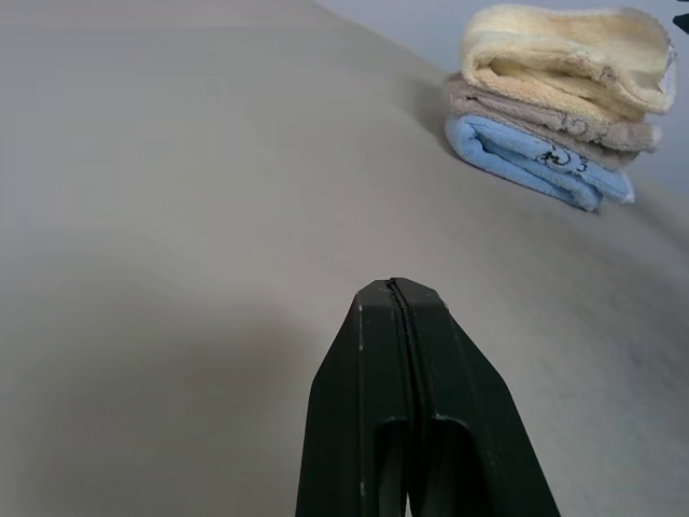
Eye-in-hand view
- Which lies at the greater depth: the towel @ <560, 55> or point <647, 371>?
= towel @ <560, 55>
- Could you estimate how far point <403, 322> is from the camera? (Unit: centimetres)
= 7.3
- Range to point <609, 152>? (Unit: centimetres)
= 34.9
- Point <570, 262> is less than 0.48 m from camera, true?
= Yes.
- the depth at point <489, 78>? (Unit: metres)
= 0.337
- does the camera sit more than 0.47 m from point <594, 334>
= No.
